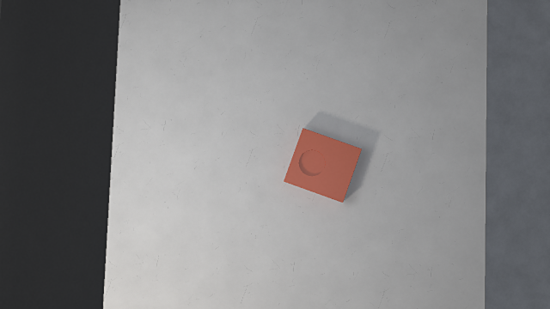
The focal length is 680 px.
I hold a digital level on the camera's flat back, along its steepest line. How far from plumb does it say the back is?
about 85°
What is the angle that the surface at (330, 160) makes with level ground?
about 0°
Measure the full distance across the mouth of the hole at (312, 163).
about 1.7 in
